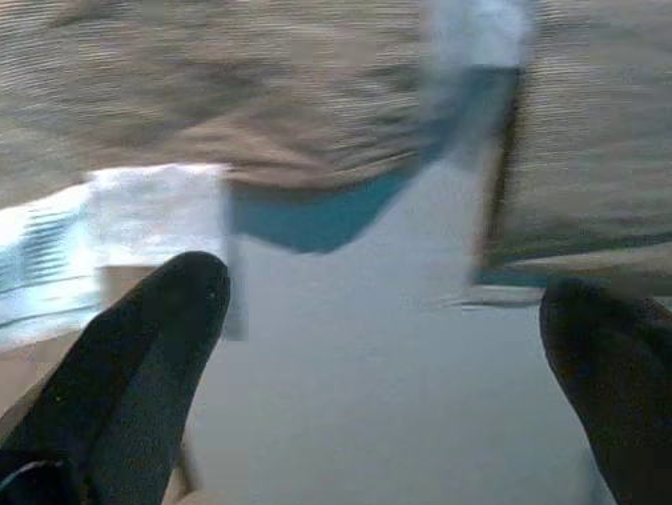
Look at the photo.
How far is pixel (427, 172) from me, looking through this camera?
11.9 in from the camera.

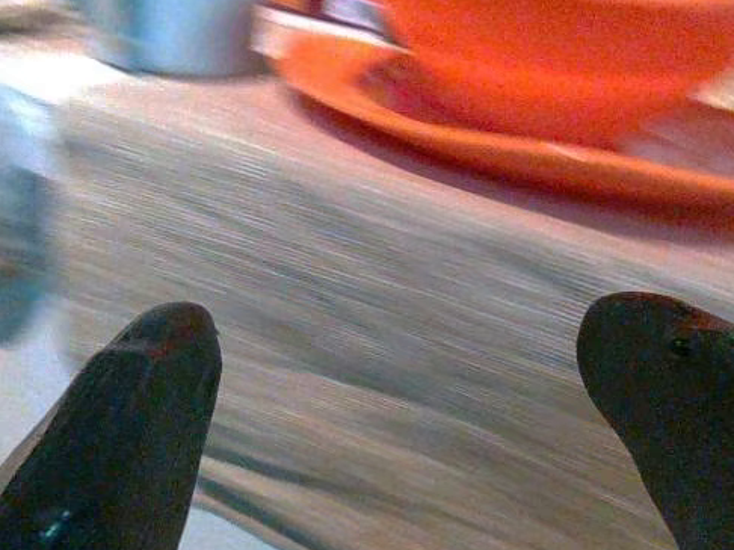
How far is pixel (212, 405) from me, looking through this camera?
3.9 in from the camera.

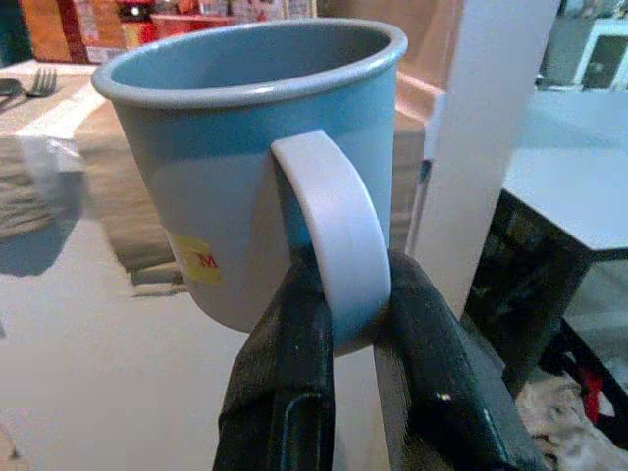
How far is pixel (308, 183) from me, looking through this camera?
3.0 in from the camera.

